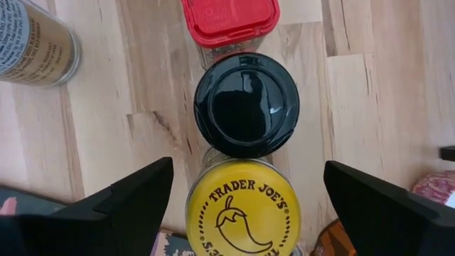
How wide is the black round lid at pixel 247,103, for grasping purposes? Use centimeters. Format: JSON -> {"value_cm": 4}
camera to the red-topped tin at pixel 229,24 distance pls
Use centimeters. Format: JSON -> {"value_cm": 12}
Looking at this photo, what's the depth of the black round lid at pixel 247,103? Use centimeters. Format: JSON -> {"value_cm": 9}
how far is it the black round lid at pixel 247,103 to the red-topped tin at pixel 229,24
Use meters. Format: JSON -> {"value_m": 0.05}
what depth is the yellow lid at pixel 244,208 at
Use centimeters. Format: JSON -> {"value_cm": 9}
